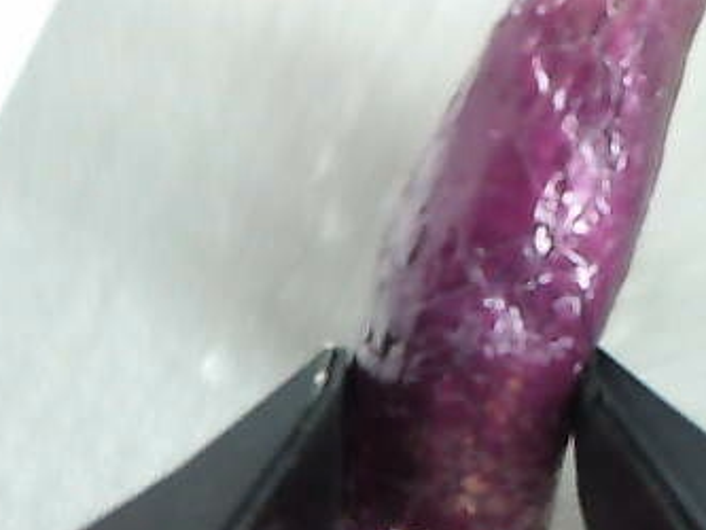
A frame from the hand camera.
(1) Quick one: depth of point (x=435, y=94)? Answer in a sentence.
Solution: Point (x=435, y=94) sits about 0.419 m away.
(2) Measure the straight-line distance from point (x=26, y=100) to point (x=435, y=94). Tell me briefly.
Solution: approx 0.242 m
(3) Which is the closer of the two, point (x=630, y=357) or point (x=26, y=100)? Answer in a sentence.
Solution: Point (x=630, y=357) is nearer the lens.
